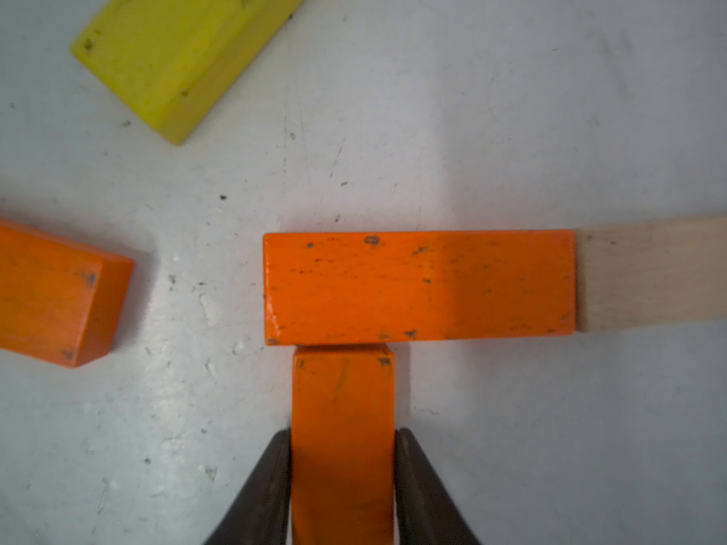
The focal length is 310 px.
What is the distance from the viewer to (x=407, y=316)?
85 millimetres

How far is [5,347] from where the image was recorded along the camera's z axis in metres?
0.07

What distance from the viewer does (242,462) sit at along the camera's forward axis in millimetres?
92

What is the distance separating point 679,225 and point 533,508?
0.09m

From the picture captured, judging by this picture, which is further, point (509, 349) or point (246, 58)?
point (509, 349)

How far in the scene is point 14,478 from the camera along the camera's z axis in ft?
0.27

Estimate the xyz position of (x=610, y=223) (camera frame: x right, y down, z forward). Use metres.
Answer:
(0.081, -0.015, 0.107)

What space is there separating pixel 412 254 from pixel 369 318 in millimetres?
20

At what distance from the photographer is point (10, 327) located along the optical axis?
0.07 metres

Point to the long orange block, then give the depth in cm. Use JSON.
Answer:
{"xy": [420, 288], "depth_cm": 8.6}

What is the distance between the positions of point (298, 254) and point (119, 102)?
68mm

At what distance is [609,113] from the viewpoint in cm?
10.6

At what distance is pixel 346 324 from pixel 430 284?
2.6cm

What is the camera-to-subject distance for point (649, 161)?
10.8cm

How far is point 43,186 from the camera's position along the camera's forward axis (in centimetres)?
8.1

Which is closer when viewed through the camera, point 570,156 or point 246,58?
point 246,58

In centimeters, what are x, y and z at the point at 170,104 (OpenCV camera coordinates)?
(-4.9, -4.0, 7.4)
